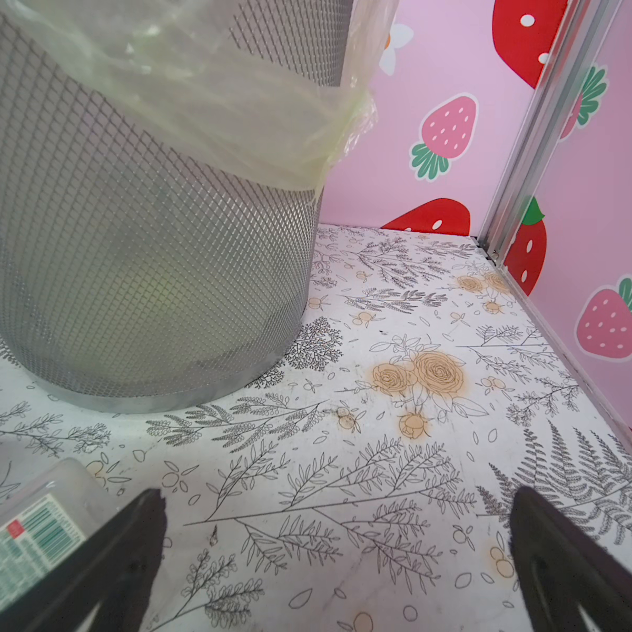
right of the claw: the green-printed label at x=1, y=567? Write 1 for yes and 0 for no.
0
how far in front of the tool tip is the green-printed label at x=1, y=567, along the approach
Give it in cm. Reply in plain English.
Projected onto the approach axis, the distance from the fingertips to the green-printed label at x=1, y=567 comes to 2.9 cm.
